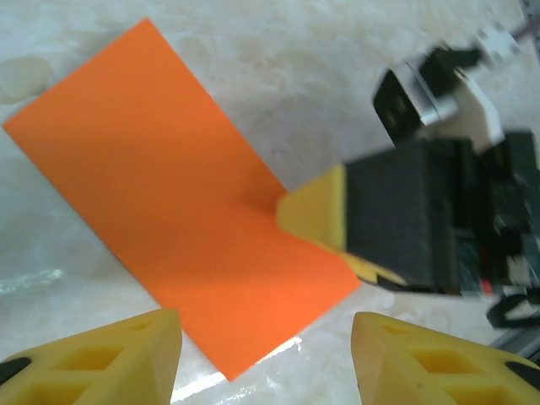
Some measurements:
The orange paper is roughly 10.0 centimetres across.
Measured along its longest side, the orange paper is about 20.0 centimetres.
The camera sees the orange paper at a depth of 19.3 centimetres.
